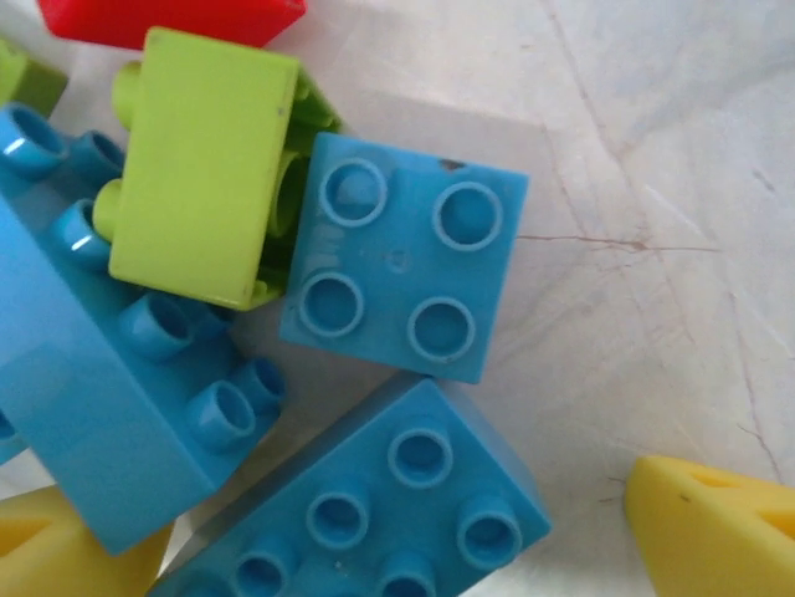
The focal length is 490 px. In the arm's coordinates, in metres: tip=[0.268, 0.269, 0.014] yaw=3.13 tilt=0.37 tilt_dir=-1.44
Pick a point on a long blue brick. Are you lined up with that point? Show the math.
Long blue brick: pixel (422, 478)
Spot straight below the gripper: (399, 484)
Offset right in the image ~ 0.004 m
Offset up in the image ~ 0.010 m
Image right, in the arm's axes = (cos(yaw), sin(yaw)) = (cos(3.13), sin(3.13)) = (-1.000, 0.012)
Image up, in the arm's axes = (-sin(yaw), cos(yaw)) = (-0.012, -1.000)
Move = offset right * image right + offset up * image up = 0.004 * (-1.000, 0.012) + 0.010 * (-0.012, -1.000) = (-0.004, -0.010) m
Target = tip + move = (0.268, 0.269) + (-0.004, -0.010) = (0.264, 0.259) m
Distance to move = sqrt((-0.004)**2 + (-0.010)**2) = 0.011 m
Lined up (within 0.02 m)? 0.011 < 0.02, so yes
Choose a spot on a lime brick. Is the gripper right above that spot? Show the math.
Lime brick: pixel (200, 174)
Spot straight below the gripper: (399, 484)
Offset right in the image ~ -0.023 m
Offset up in the image ~ 0.054 m
Image right, in the arm's axes = (cos(yaw), sin(yaw)) = (cos(3.13), sin(3.13)) = (-1.000, 0.012)
Image up, in the arm's axes = (-sin(yaw), cos(yaw)) = (-0.012, -1.000)
Move = offset right * image right + offset up * image up = -0.023 * (-1.000, 0.012) + 0.054 * (-0.012, -1.000) = (0.022, -0.054) m
Target = tip + move = (0.268, 0.269) + (0.022, -0.054) = (0.290, 0.215) m
Distance to move = sqrt(0.022**2 + (-0.054)**2) = 0.058 m
Lined up (within 0.02 m)? 0.058 >= 0.02, so no
